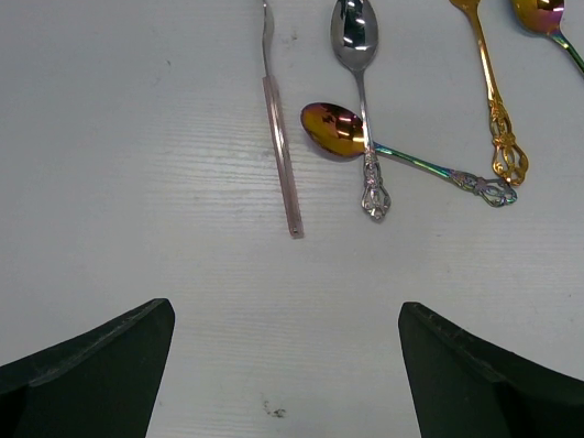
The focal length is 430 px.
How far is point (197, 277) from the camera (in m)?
0.31
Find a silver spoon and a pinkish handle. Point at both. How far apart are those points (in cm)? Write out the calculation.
Silver spoon: pixel (357, 56), depth ≈ 30.6 cm
Pinkish handle: pixel (281, 144), depth ≈ 30.7 cm
Gap in the image plane ≈ 8.4 cm
Depth gap = 30.7 - 30.6 = 0.1 cm
Straight-line distance = √(gap in the image plane² + depth gap²) = √(8.4² + 0.1²) = 8.4 cm
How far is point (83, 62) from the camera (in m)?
0.32
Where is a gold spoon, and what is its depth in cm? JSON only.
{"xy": [333, 129], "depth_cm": 29.6}
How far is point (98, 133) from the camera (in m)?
0.31
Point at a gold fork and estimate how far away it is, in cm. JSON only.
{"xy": [489, 89], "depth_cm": 31.2}
